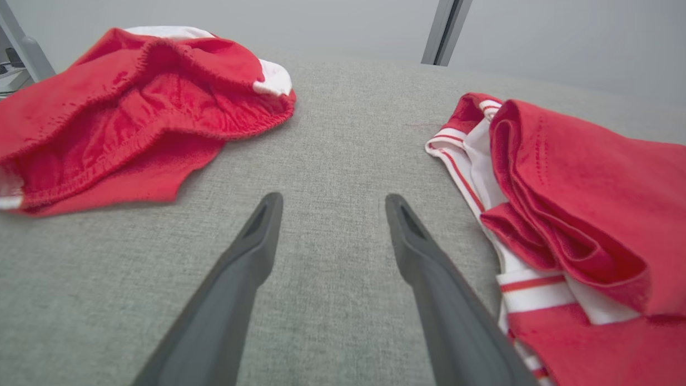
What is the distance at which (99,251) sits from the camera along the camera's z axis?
0.135 meters

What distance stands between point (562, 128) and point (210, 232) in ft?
0.638

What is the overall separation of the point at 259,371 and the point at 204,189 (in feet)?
0.338

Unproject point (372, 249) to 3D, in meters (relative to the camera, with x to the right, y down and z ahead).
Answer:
(0.016, 0.030, 0.146)

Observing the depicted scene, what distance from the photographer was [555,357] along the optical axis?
10.1 cm

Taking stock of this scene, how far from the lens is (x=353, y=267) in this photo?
0.139 metres

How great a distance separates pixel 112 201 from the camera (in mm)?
145

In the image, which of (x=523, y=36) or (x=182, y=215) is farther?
(x=523, y=36)

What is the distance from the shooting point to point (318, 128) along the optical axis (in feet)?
0.692

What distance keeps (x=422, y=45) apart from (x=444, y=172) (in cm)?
53.2

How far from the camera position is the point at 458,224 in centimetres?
16.0

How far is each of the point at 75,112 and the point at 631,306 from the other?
0.950ft

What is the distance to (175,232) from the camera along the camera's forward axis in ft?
0.472

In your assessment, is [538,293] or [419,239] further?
[538,293]

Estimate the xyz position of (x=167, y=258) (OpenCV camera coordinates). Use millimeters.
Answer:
(-87, 33, 135)

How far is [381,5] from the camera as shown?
545 mm

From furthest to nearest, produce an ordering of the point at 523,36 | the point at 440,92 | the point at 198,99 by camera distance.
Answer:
the point at 523,36 → the point at 440,92 → the point at 198,99

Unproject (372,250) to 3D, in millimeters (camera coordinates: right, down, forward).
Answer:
(15, 31, 146)

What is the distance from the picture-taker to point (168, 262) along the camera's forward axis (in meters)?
0.134

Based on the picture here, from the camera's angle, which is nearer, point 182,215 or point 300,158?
point 182,215

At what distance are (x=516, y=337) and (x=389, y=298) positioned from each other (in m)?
0.054

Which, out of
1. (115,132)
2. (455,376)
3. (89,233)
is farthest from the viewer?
(115,132)

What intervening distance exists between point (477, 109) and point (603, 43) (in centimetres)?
65.6
